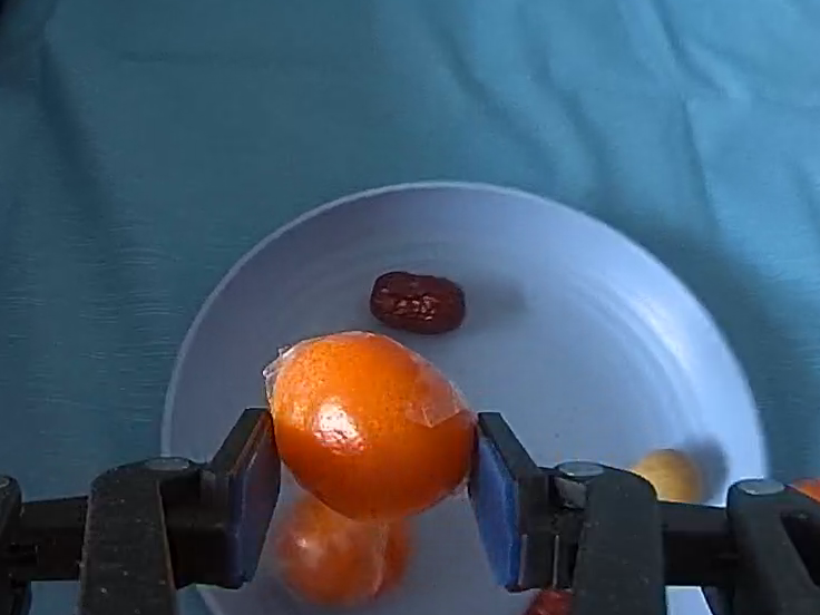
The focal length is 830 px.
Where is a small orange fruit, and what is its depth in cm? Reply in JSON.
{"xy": [373, 429], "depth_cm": 13.4}
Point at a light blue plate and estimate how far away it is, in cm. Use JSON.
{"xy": [583, 339], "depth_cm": 29.9}
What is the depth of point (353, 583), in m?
0.218
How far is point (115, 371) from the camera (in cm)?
27.4
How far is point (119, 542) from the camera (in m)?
0.080
